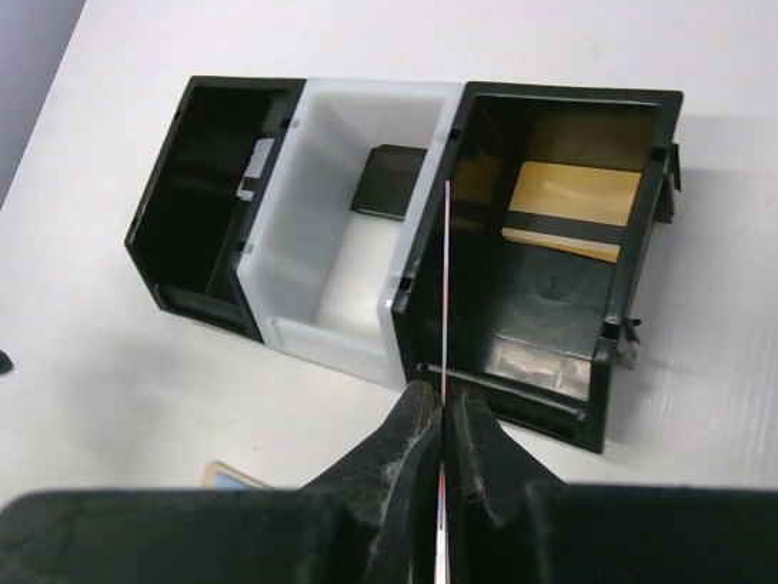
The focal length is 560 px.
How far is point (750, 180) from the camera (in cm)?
32.4
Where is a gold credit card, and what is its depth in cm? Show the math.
Pixel: (573, 209)
Opposite edges: (562, 248), (579, 167)
Apparent size = sqrt((579 - 562)^2 + (248 - 167)^2) = 83 px
True size ≈ 5.5 cm
Distance = focal length * true size / apparent size = 560 * 5.5 / 83 = 37.1 cm
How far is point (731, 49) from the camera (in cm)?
34.7
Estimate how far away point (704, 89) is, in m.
0.347
